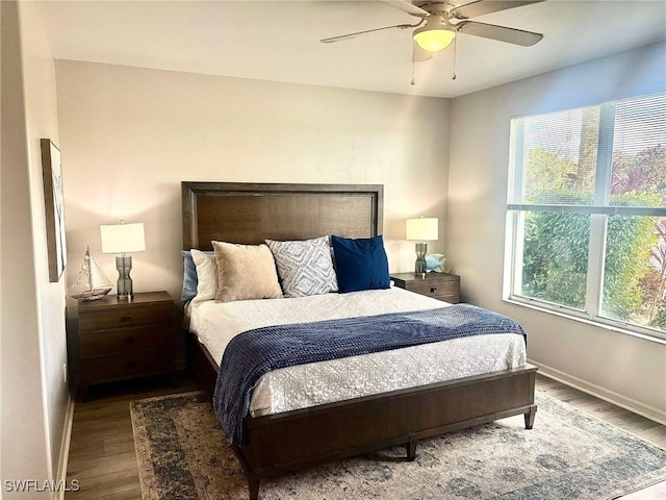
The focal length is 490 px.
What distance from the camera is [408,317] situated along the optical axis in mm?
3145

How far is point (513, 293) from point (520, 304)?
0.20 metres

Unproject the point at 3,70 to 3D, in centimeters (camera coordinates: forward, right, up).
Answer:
(193, -129, 70)

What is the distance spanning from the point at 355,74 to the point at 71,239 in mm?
2648

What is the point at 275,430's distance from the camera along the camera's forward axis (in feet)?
7.94

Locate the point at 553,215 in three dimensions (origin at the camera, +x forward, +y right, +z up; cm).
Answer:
(415, 186, 29)

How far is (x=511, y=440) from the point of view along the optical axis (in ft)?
9.90

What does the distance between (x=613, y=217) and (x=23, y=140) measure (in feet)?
12.1

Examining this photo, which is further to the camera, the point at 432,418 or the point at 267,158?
the point at 267,158

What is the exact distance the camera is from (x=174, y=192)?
13.6ft

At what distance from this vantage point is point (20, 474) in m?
2.06

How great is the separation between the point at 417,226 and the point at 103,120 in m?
2.89

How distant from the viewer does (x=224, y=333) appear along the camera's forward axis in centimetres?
304

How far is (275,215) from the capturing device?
4.43 metres

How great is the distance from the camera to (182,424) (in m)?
3.20

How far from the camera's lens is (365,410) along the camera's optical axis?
262 centimetres

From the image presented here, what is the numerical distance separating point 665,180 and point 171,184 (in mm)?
3678

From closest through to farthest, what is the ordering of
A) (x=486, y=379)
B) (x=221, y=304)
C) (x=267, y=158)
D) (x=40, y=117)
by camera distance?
1. (x=40, y=117)
2. (x=486, y=379)
3. (x=221, y=304)
4. (x=267, y=158)

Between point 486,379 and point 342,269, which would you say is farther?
point 342,269

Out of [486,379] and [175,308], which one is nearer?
[486,379]

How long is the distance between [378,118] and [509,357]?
2.74m

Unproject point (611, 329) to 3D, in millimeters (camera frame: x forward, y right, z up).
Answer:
(3625, 2050, -586)

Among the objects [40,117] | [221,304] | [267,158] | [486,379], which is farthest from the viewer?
[267,158]
